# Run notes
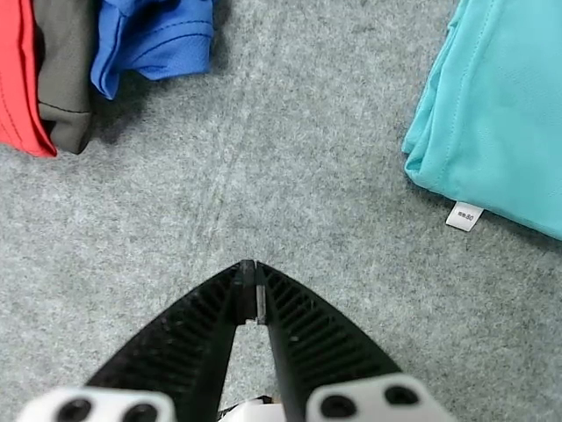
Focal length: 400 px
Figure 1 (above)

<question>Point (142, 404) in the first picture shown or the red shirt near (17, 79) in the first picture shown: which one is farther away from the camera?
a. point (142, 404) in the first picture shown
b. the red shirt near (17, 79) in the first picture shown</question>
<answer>b</answer>
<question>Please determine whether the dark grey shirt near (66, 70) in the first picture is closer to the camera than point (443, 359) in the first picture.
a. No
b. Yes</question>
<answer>b</answer>
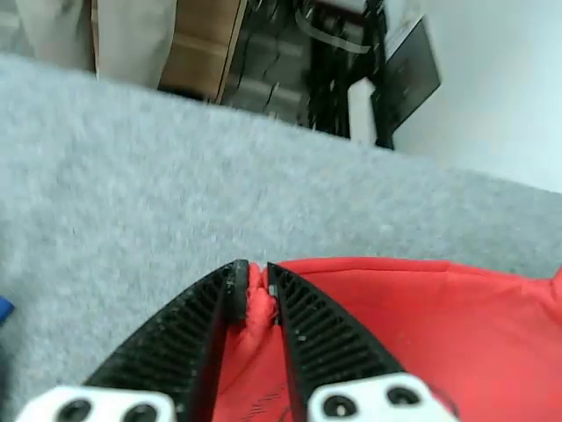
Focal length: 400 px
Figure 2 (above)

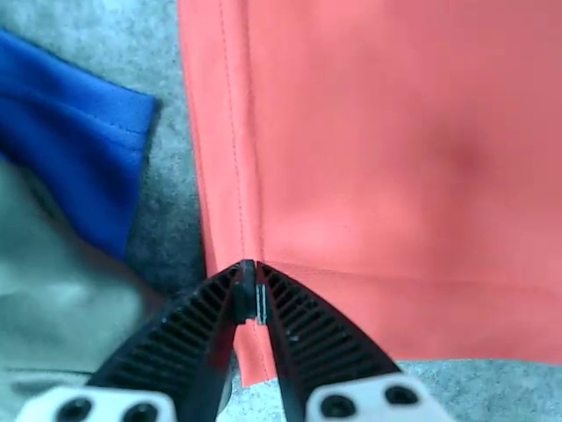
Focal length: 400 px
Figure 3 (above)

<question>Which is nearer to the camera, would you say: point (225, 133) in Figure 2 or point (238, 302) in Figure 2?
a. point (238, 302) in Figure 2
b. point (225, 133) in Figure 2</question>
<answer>a</answer>
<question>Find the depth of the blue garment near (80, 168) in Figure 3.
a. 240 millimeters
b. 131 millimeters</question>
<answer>b</answer>
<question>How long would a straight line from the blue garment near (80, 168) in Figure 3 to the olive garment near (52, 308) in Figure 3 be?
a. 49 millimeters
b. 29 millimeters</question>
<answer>a</answer>
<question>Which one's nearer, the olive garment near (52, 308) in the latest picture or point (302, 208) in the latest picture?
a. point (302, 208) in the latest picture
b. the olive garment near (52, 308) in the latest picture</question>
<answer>b</answer>
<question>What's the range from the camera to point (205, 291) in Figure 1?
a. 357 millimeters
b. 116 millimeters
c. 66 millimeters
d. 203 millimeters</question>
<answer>b</answer>
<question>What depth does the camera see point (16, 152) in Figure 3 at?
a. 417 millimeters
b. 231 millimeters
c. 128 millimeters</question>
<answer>c</answer>
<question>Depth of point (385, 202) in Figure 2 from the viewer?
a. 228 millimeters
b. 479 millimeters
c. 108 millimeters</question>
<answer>b</answer>
